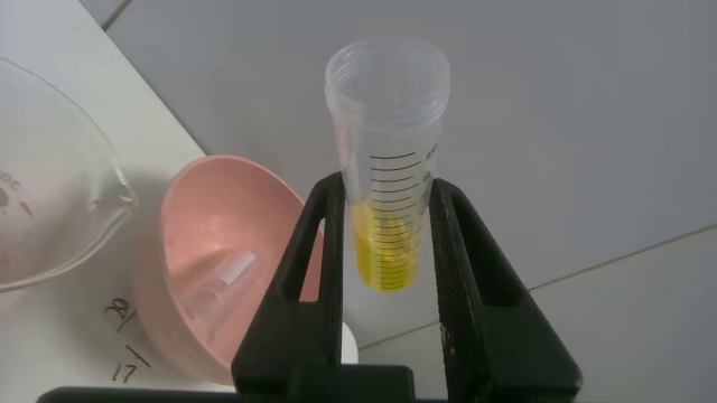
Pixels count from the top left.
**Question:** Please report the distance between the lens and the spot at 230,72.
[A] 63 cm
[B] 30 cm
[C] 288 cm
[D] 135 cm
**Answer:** B

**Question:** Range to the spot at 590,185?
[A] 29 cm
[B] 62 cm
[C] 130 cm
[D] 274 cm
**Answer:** A

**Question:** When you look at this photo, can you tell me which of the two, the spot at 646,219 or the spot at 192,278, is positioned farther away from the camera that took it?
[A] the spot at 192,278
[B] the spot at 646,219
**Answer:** B

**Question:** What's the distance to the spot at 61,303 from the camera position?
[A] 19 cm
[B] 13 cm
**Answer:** A

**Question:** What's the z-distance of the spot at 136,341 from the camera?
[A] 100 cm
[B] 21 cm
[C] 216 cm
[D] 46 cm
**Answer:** B

